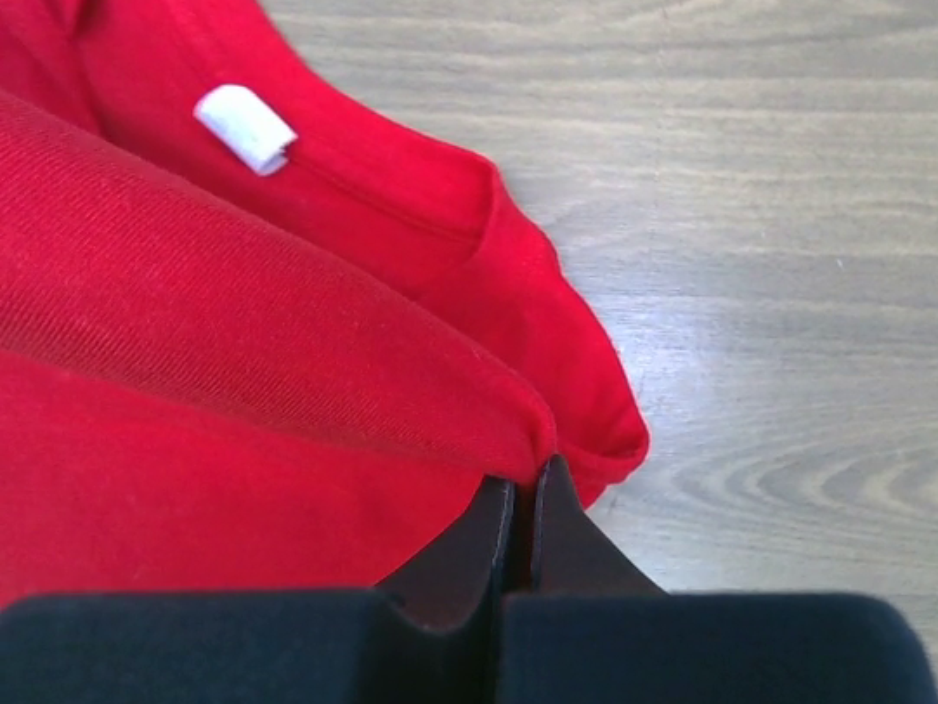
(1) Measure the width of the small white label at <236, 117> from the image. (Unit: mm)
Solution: 17 millimeters
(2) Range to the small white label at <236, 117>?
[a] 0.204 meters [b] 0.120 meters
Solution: [a]
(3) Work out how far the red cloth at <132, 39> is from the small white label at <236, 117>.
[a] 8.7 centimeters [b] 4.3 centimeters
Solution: [b]
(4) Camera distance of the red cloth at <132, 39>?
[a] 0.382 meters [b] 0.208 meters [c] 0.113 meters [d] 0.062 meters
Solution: [b]
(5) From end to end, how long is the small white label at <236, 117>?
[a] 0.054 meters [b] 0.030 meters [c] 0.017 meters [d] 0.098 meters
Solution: [b]
